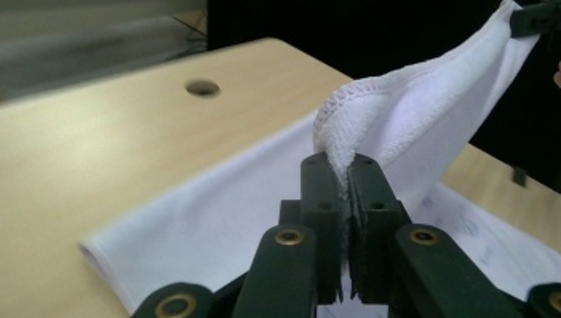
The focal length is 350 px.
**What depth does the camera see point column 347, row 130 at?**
117 millimeters

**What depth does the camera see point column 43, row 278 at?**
280 millimeters

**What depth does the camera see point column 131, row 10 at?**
1623 millimeters

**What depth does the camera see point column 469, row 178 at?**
468 millimeters

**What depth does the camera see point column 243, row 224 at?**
349 millimeters

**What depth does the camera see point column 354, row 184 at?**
88 millimeters

